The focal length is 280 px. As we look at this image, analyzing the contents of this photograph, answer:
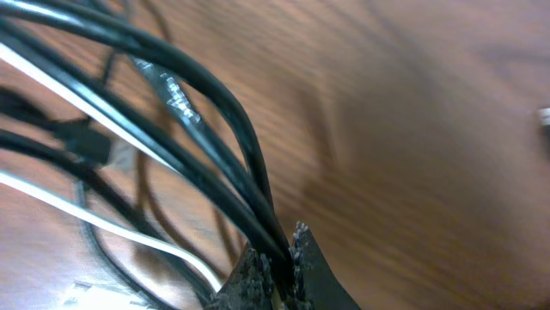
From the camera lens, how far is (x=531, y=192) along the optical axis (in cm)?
17.8

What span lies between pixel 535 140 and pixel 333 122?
0.468 feet

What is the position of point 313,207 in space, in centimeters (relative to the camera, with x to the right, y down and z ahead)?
(2.3, 3.0, 16.0)

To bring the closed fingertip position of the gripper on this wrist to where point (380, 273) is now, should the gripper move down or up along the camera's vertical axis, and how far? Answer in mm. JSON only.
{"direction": "down", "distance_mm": 32}

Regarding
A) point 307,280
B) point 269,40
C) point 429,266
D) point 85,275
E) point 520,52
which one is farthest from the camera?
point 520,52

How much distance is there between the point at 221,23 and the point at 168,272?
0.151 m

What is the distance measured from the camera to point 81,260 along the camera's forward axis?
0.139 metres

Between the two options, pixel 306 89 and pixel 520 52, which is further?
pixel 520 52

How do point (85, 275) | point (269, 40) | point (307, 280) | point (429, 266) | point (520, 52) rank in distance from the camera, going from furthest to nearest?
point (520, 52), point (269, 40), point (429, 266), point (85, 275), point (307, 280)

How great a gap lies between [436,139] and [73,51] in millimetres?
230

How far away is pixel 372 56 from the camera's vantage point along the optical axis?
187mm

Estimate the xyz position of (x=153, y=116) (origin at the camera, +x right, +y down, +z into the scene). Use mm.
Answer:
(-69, -21, 161)

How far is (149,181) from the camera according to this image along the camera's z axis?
152mm

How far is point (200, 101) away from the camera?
180 millimetres

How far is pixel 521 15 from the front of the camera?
212 mm

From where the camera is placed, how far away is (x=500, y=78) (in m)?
0.196

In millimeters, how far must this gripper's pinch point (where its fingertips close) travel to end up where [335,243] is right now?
73

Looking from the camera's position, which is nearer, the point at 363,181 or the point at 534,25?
the point at 363,181

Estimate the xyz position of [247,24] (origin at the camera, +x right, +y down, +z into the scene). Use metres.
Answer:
(-0.016, -0.084, 0.181)

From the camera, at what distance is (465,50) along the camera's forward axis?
198mm

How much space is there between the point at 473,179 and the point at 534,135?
0.197 ft

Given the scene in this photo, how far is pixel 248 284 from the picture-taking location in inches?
2.42

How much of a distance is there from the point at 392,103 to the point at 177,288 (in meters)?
0.167

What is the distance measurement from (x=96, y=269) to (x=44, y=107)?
0.308 feet

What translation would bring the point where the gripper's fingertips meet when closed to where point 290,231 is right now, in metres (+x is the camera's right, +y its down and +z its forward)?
(0.010, 0.008, 0.060)

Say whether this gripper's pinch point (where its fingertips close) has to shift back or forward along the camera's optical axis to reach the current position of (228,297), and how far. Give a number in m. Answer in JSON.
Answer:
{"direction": "back", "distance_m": 0.038}

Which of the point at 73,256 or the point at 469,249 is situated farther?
the point at 469,249
